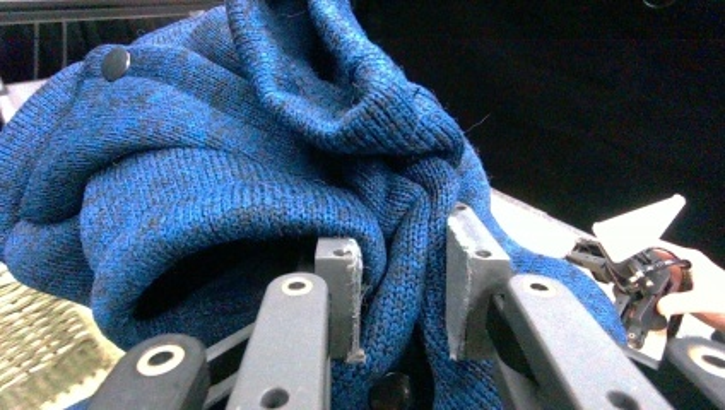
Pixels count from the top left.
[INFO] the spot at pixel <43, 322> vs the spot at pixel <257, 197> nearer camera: spot at pixel <257, 197>
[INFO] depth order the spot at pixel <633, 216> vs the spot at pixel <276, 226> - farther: spot at pixel <633, 216>
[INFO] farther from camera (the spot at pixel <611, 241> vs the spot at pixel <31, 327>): spot at pixel <611, 241>
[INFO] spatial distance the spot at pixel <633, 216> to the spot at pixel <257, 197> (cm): 42
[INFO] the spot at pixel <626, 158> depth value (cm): 96
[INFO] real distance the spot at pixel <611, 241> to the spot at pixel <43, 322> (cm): 55
